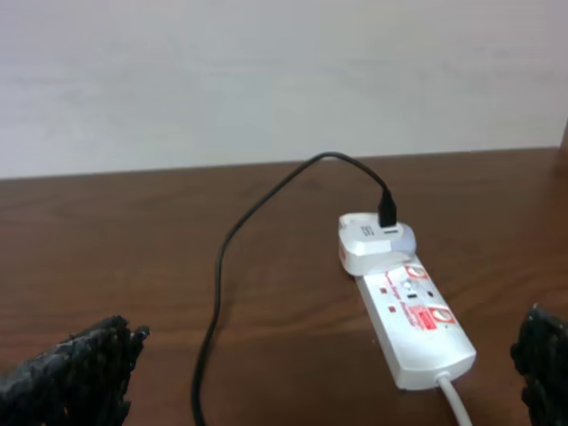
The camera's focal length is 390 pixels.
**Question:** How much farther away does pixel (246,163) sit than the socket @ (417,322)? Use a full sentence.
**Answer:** Seen from the camera, pixel (246,163) lies further off than the socket @ (417,322) by about 33 centimeters.

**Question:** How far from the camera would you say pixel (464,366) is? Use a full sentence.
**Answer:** The picture puts pixel (464,366) at a depth of 28 centimeters.

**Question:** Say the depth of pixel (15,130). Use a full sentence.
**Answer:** From the viewpoint of this photo, pixel (15,130) is 57 centimeters away.

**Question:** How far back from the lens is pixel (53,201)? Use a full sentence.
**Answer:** The range from the camera to pixel (53,201) is 55 centimeters.

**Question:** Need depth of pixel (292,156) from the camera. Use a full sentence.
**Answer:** The picture puts pixel (292,156) at a depth of 63 centimeters.

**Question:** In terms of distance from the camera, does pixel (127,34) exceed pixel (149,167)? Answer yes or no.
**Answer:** No

